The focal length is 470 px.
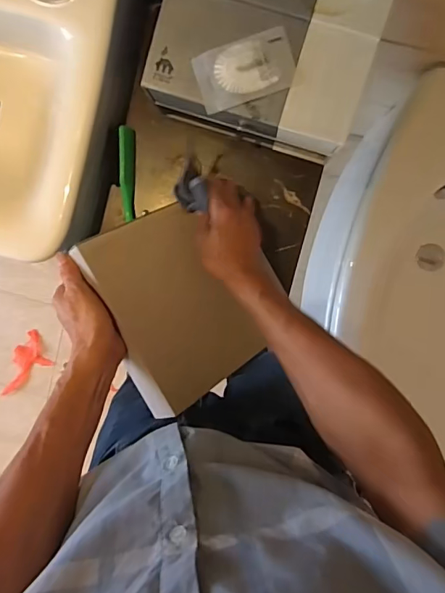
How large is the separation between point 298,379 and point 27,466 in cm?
26.4

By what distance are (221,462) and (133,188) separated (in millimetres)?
441

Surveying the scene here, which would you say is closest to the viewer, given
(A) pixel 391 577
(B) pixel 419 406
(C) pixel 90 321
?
(A) pixel 391 577

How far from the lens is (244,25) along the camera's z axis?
53.5 centimetres

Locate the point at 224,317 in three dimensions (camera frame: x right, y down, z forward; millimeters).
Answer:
(2, 25, 558)

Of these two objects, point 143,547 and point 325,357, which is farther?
point 325,357

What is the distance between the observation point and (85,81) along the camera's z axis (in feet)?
1.956

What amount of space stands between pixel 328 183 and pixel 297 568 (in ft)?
3.964

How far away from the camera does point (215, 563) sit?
0.942 feet

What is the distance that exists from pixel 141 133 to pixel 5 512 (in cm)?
52.0

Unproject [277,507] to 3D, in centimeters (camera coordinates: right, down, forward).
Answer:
(3.9, 15.2, 33.6)

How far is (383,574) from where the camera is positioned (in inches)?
10.44

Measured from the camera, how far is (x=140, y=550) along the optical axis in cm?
31.6

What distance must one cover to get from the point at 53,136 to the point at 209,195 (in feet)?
0.755

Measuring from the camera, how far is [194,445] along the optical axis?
0.407 metres

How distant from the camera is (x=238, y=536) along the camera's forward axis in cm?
31.6

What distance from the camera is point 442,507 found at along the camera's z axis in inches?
12.29

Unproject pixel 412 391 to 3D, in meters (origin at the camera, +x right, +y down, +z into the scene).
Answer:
(0.710, 0.356, 1.742)

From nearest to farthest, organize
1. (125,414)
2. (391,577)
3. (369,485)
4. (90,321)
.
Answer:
(391,577)
(369,485)
(90,321)
(125,414)

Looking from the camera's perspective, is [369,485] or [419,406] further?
[419,406]

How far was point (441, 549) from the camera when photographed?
0.279 metres

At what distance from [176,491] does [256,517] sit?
64 mm

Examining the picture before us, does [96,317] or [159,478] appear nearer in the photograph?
[159,478]
